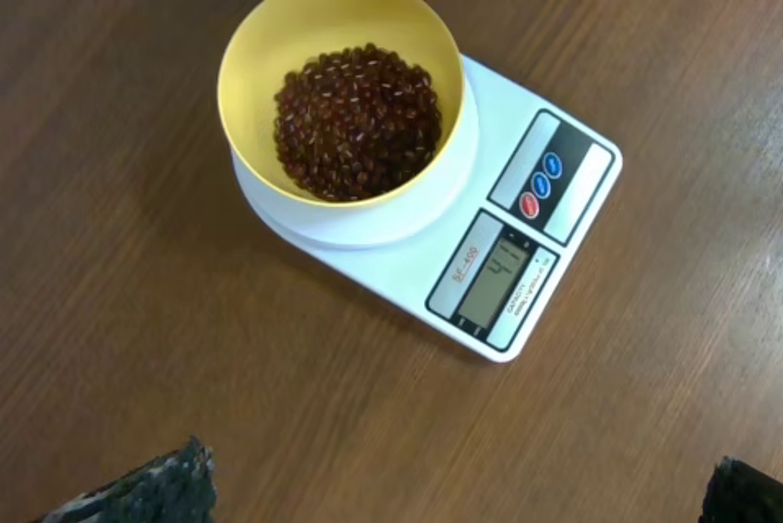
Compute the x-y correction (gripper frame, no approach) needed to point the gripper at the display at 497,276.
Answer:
17 mm right, 55 mm down.
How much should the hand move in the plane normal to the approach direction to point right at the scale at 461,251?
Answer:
4 mm left, 41 mm down.
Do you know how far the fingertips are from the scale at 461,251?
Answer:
About 224 mm.
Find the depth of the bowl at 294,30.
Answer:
About 281 mm.
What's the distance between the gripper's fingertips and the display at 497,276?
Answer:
About 223 mm.
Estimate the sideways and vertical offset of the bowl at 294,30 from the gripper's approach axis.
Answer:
92 mm left, 75 mm up.
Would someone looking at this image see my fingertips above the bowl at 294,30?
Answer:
No.
